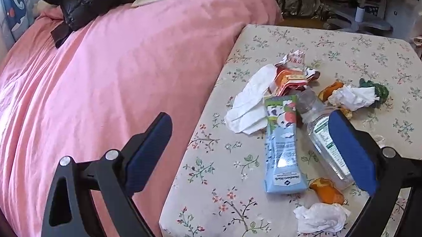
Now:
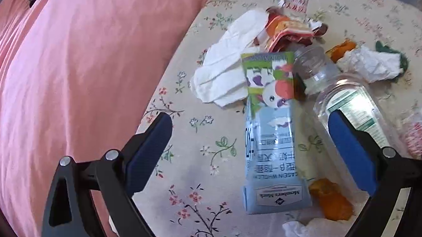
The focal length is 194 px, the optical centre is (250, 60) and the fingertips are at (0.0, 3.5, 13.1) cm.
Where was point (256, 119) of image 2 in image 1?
[273, 133]
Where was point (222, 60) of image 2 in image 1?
[246, 104]
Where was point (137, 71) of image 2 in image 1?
[181, 113]
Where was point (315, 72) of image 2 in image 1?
[310, 108]
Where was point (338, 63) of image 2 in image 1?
[329, 99]
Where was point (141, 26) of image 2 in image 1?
[181, 80]
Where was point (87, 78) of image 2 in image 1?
[142, 117]
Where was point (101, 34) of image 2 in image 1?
[149, 84]
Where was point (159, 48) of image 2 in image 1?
[196, 97]
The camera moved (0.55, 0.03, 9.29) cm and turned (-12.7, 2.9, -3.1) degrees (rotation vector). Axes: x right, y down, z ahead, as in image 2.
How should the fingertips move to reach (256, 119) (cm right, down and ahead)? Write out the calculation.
Same point in image 1: (273, 133)
Lens distortion: too large to triangulate
Depth by eye ~ 12.4 cm
Right of the camera = (x - centre x) * depth / focal length = (256 - 250) * 12.4 / 194 = 0.4 cm
Down from the camera = (y - centre y) * depth / focal length = (119 - 60) * 12.4 / 194 = 3.8 cm
Offset = (right, down, depth) - fingertips = (0.4, 3.8, 12.4) - (0.0, 3.5, 13.1) = (0.4, 0.3, -0.7) cm
Is that point where the fingertips would close? yes
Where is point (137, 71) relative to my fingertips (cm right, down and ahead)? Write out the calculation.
Same point in image 1: (181, 113)
Lens distortion: too large to triangulate
Depth by eye ~ 19.4 cm
Right of the camera ~ -12.9 cm
Down from the camera ~ 1.3 cm
Offset = (right, down, depth) - fingertips = (-12.9, 1.3, 19.4) - (0.0, 3.5, 13.1) = (-12.9, -2.2, 6.3) cm
Is that point where the fingertips would close? no
